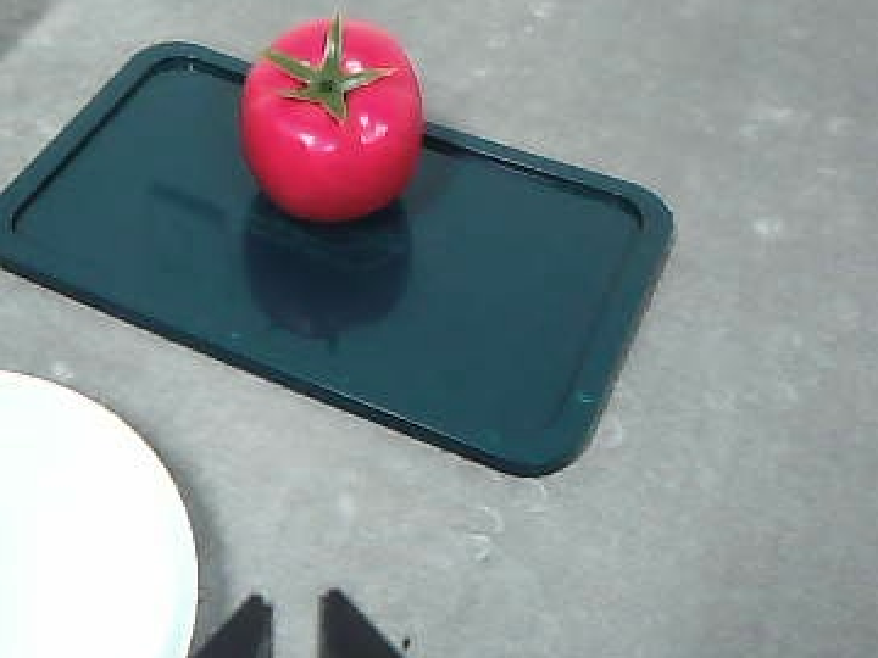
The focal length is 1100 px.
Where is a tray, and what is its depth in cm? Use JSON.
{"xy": [469, 315], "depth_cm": 44.7}
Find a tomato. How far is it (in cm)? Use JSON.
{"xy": [332, 96], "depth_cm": 43.3}
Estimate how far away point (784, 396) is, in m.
0.428
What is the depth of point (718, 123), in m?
0.529
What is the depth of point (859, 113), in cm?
53.3
